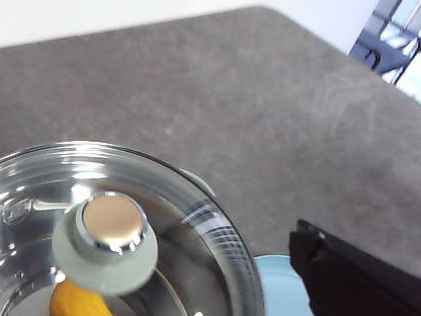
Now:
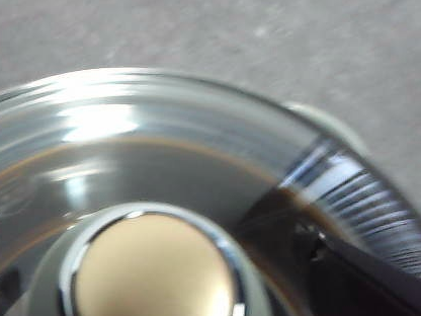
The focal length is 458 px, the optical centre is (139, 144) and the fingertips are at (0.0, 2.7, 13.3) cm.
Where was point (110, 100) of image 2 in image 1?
[88, 159]
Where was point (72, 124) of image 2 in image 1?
[68, 169]
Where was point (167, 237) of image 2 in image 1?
[119, 203]
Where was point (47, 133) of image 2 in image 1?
[54, 172]
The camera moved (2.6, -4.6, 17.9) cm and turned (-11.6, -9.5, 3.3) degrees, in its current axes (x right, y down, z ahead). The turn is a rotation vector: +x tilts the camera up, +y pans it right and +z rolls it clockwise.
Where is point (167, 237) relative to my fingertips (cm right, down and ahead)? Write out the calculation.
Same point in image 1: (119, 203)
Lens distortion: small
Corrected for the turn = (119, 203) rotated by (11.6, 9.5, -3.3) degrees = (196, 109)
Disparity in y = 109 − 237 = -128 px
Pixels from centre = 109 − 144 = -35 px
Depth = (focal length × move down − pixels from centre × move ahead) ÷ disparity = (458 × (-4.6) − (-35) × 17.9) ÷ (-128) = (-2106.8 − (-626.5)) ÷ (-128) = -1480.3 ÷ (-128) = 11.6 cm
Right of the camera = (x − centre x) × depth ÷ focal length = (167 − 139) × 11.6 ÷ 458 = 0.7 cm
Down from the camera = (y − centre y) × depth ÷ focal length = (237 − 144) × 11.6 ÷ 458 = 2.4 cm
Offset = (right, down, depth) − fingertips = (0.7, 2.4, 11.6) − (0.0, 2.7, 13.3) = (0.7, -0.3, -1.7) cm
Would closing now pinch that exact spot? yes
